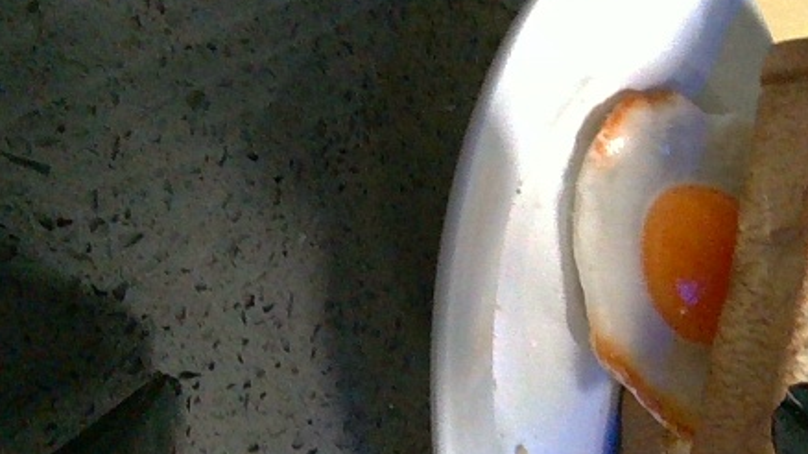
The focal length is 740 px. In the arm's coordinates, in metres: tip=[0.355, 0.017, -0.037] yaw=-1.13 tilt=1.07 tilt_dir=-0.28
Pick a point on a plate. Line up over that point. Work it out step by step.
Plate: pixel (522, 423)
Spot straight below the gripper: (279, 398)
Gap right in the image ≈ 0.069 m
Gap up in the image ≈ -0.006 m
Image right, in the arm's axes = (cos(yaw), sin(yaw)) = (cos(-1.13), sin(-1.13)) = (0.427, -0.904)
Image up, in the arm's axes = (-sin(yaw), cos(yaw)) = (0.904, 0.427)
Move = gap right × image right + gap up × image up = 0.069 × (0.427, -0.904) + (-0.006) × (0.904, 0.427) = (0.024, -0.065) m
Target = tip + move = (0.355, 0.017) + (0.024, -0.065) = (0.379, -0.048) m
Length of the move = √(0.024² + (-0.065)²) = 0.069 m
Already lined up (within 0.02 m)? 0.069 ≥ 0.02, so no
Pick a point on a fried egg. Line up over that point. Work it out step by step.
Fried egg: pixel (659, 259)
Spot straight below the gripper: (279, 398)
Gap right in the image ≈ 0.094 m
Gap up in the image ≈ 0.035 m
Image right, in the arm's axes = (cos(yaw), sin(yaw)) = (cos(-1.13), sin(-1.13)) = (0.427, -0.904)
Image up, in the arm's axes = (-sin(yaw), cos(yaw)) = (0.904, 0.427)
Move = gap right × image right + gap up × image up = 0.094 × (0.427, -0.904) + 0.035 × (0.904, 0.427) = (0.072, -0.070) m
Target = tip + move = (0.355, 0.017) + (0.072, -0.070) = (0.427, -0.053) m
Length of the move = √(0.072² + (-0.070)²) = 0.100 m
Already lined up (within 0.02 m)? 0.100 ≥ 0.02, so no
